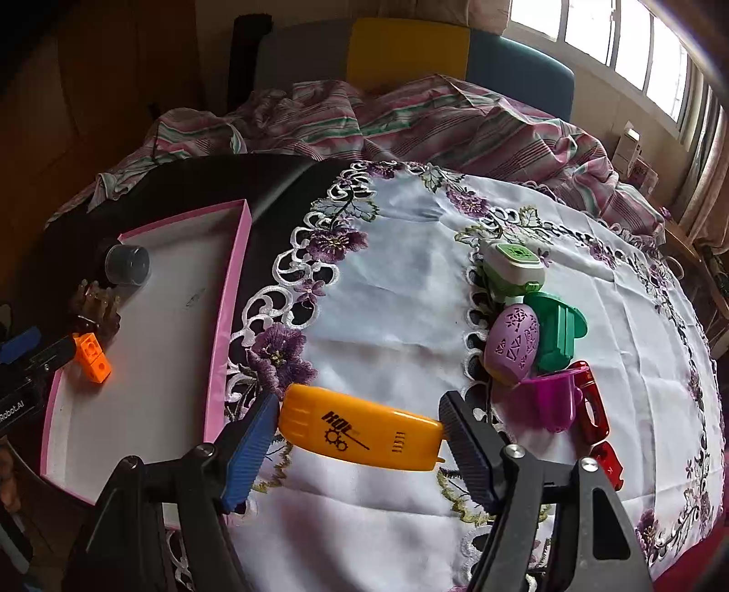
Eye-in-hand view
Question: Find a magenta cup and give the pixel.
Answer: 551,400

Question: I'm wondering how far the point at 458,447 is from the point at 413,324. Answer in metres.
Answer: The point at 413,324 and the point at 458,447 sit about 0.139 m from each other.

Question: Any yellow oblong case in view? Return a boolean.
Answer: true

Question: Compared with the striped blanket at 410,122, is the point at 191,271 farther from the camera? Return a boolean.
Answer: false

